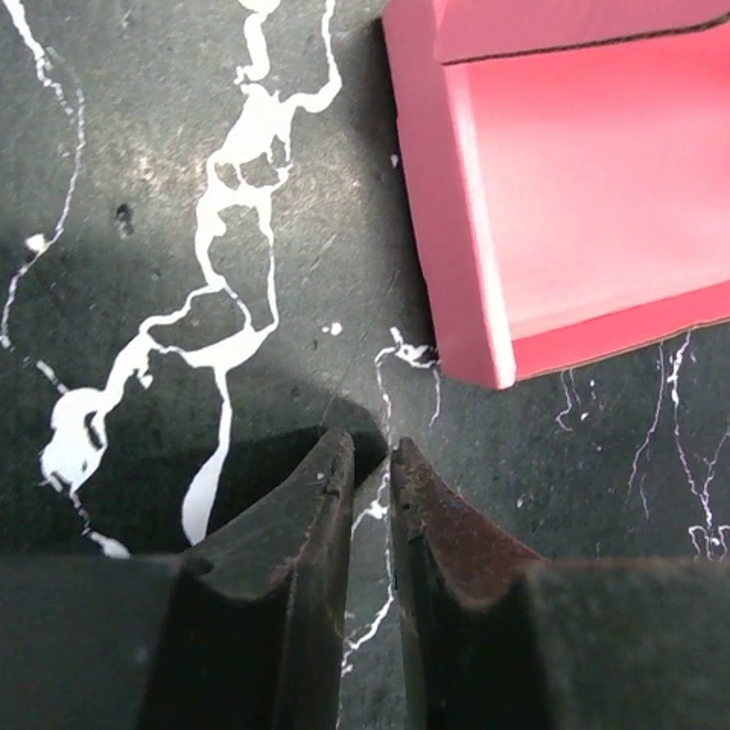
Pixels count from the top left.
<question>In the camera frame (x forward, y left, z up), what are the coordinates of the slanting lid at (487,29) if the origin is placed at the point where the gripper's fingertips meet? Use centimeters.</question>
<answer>(-4.0, -2.1, 7.5)</answer>
